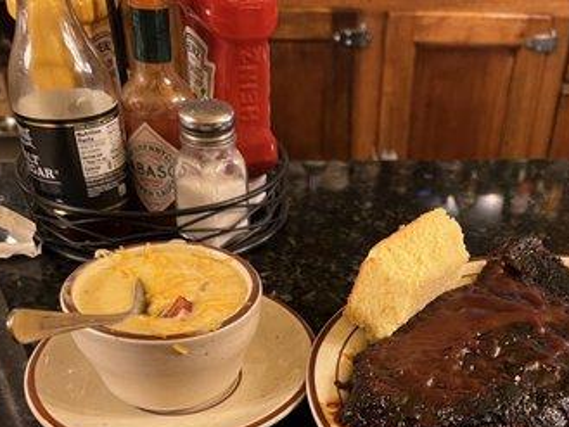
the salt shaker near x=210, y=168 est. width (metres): 0.048
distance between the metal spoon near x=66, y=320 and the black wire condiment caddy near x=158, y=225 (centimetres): 21.6
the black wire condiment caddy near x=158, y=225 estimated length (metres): 0.169
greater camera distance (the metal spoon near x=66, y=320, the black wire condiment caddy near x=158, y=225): black wire condiment caddy
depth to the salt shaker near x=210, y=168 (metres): 0.818
